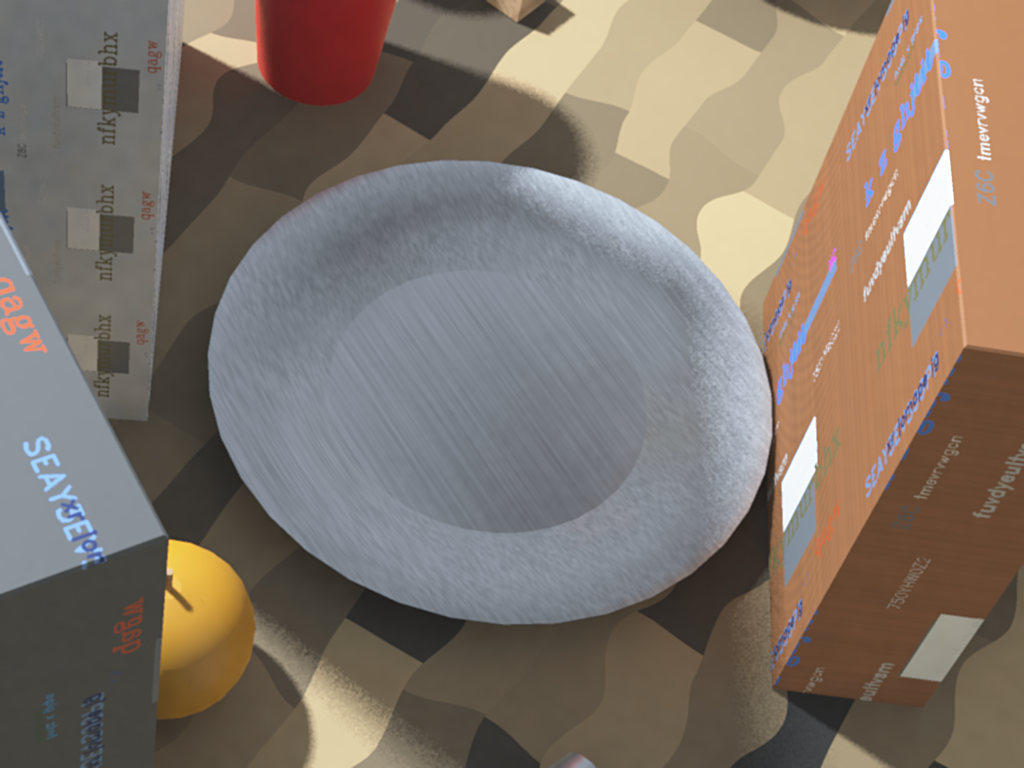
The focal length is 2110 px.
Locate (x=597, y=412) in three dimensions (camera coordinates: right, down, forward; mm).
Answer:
(33, 11, 825)

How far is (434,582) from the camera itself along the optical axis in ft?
2.477

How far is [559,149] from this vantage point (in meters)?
0.910

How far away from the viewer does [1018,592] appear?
814 mm

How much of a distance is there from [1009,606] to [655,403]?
0.514 ft

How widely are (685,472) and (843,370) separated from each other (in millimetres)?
97

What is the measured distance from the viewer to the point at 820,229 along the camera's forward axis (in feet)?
2.609

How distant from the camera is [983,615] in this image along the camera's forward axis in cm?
72.1

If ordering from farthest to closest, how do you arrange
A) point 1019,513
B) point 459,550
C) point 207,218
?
point 207,218 > point 459,550 > point 1019,513

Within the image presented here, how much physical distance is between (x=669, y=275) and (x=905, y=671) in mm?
196

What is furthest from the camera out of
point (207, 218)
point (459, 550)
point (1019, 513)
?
point (207, 218)

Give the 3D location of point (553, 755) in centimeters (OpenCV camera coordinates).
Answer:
(1.5, 13.0, 73.9)

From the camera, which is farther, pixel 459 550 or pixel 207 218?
pixel 207 218

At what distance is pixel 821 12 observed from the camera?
990 mm

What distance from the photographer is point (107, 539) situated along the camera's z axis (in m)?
0.431

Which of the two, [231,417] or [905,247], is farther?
[231,417]

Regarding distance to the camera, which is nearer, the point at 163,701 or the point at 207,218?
the point at 163,701

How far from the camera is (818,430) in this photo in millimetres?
755

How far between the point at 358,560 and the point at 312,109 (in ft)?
0.768

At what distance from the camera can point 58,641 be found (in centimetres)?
44.6

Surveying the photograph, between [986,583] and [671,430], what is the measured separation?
6.28 inches

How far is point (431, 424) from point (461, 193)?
0.110m

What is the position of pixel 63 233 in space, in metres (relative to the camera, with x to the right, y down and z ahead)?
(-0.149, -0.050, 0.703)
